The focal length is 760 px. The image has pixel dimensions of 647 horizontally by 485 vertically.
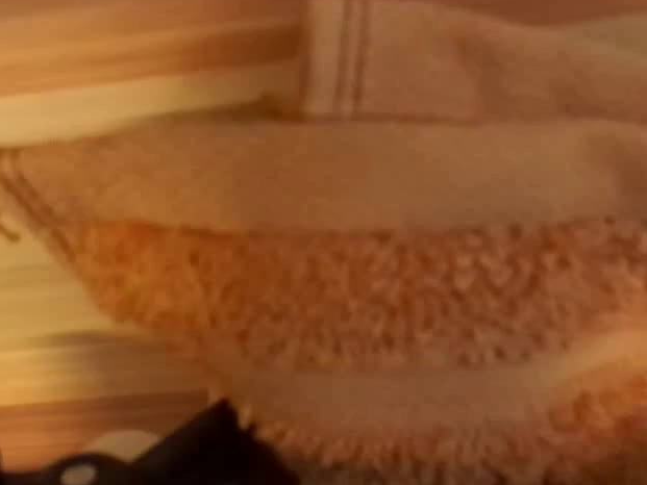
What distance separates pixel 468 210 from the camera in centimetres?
11.4

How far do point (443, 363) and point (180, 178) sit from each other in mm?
50

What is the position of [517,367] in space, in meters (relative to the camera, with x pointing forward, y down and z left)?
(0.118, 0.019, -0.030)

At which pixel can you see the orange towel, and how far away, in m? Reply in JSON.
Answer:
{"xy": [359, 286], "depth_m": 0.116}

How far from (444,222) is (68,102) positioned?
5.9cm

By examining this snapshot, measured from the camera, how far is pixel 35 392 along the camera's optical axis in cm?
14.7

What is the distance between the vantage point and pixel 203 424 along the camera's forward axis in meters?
0.111

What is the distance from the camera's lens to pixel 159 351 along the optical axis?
0.458ft

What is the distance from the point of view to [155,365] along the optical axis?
5.58 inches

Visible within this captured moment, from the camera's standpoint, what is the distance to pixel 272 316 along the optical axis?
0.119 m

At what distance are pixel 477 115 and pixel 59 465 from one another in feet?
0.247

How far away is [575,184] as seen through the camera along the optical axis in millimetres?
112

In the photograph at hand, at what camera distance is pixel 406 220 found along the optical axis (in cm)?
11.5

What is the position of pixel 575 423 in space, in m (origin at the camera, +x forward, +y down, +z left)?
(0.120, 0.029, -0.040)
